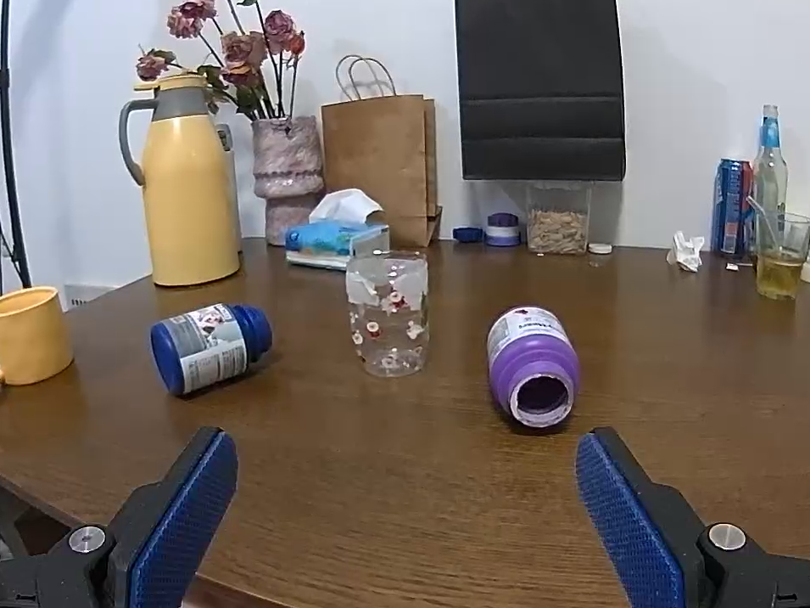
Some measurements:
Q1. Estimate the width of the blue-lidded jar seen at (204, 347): is it below 9 cm? Answer yes or no.
A1. yes

Q2. Tell me: right or left, which way does the blue-lidded jar have to move to be centred across the width of the photo?
A2. right

